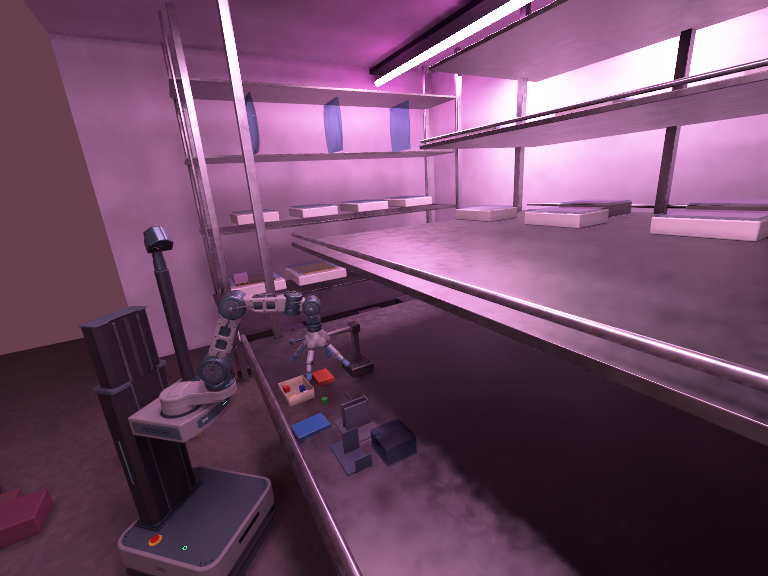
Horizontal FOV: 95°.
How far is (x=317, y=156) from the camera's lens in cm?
314.1

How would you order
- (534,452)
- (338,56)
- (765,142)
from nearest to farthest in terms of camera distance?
(534,452)
(765,142)
(338,56)

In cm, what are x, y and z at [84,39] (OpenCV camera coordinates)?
(-251.2, -208.4, 294.1)

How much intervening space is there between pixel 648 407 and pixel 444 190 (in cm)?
393.4

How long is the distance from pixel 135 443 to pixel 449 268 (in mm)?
1424

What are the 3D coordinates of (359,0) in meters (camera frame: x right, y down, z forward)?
(-0.186, -2.180, 2.659)

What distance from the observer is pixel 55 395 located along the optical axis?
3.126 m

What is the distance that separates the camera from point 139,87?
318.1 centimetres

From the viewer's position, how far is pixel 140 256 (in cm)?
345.9

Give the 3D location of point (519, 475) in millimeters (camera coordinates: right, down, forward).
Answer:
(418, 578, 1081)

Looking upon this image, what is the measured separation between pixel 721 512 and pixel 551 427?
1.499ft

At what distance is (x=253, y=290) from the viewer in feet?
10.018

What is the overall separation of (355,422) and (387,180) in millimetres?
3816

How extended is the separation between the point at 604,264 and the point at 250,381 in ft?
9.502

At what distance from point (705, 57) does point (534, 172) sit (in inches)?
56.49

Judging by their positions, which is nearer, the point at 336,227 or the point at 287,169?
the point at 287,169

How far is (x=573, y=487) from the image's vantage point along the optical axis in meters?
1.027

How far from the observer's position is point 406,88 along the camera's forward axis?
447.0 cm

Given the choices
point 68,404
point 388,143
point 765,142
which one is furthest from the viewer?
point 388,143

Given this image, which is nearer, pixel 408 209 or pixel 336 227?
pixel 408 209

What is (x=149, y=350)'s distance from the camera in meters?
1.467

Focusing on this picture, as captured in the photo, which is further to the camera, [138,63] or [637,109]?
[138,63]

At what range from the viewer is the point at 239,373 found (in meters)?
3.284
